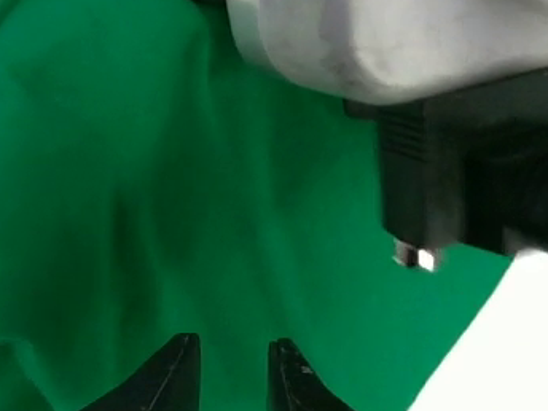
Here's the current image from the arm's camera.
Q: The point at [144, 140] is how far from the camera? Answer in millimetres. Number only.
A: 178
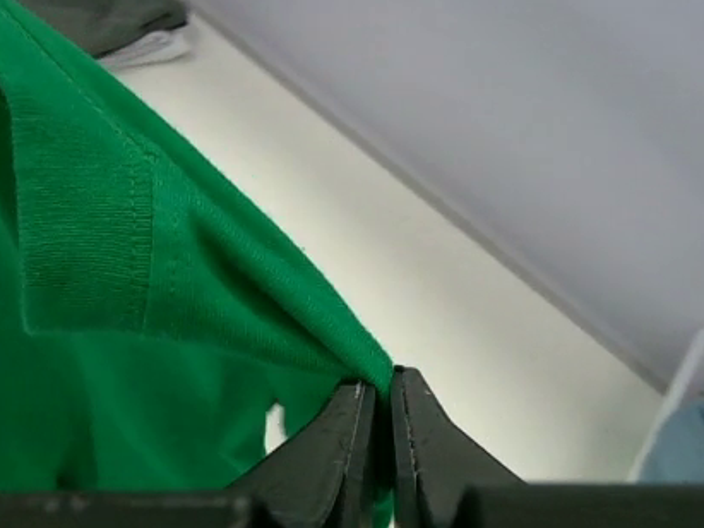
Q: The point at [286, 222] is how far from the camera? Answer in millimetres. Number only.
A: 741
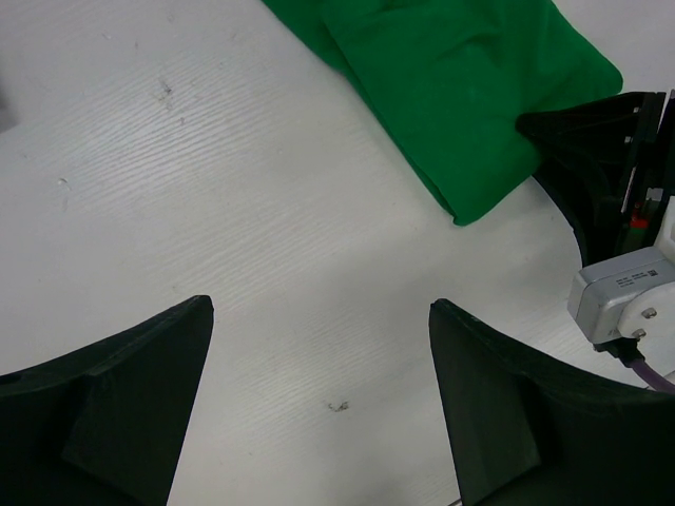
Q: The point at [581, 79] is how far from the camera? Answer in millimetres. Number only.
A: 305
